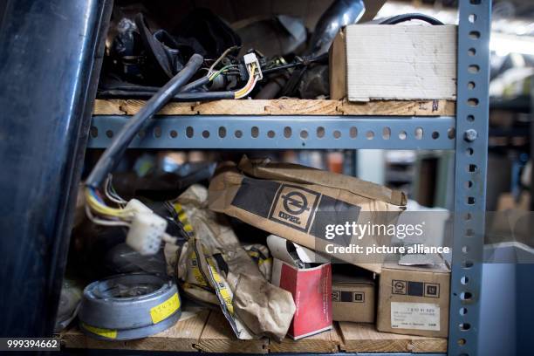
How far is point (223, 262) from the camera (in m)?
0.52
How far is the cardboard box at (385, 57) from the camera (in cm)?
44.4
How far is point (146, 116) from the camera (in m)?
0.36
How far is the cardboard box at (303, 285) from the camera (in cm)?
48.3
